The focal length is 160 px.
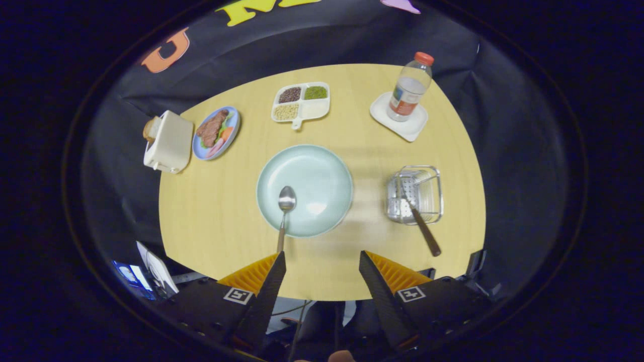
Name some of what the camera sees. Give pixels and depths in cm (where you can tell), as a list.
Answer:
- fork (420, 221): 19.7 cm
- central plate (322, 176): 33.5 cm
- wire cutlery holder (415, 195)
- spoon (285, 211): 32.0 cm

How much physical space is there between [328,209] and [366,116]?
0.269m

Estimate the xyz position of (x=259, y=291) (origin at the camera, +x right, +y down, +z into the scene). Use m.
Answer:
(-0.041, 0.076, 0.070)

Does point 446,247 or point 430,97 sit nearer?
point 446,247

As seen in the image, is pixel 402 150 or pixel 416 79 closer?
pixel 416 79

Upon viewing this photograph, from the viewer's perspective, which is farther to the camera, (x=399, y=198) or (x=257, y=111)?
(x=257, y=111)

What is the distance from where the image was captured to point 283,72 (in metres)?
0.483

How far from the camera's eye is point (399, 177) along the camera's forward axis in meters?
0.237

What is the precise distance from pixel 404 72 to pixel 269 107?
1.210 ft

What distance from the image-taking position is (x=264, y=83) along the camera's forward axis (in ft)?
1.418

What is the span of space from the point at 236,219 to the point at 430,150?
19.88 inches

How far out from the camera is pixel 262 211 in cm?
31.2

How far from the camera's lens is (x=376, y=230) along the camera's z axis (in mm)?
302

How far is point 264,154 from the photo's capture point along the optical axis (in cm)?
36.9

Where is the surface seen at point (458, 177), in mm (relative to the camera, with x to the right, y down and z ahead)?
(317, -18, 294)

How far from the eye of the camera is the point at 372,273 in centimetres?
10.0

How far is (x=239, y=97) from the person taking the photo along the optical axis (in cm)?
43.1

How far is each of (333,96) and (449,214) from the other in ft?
1.472
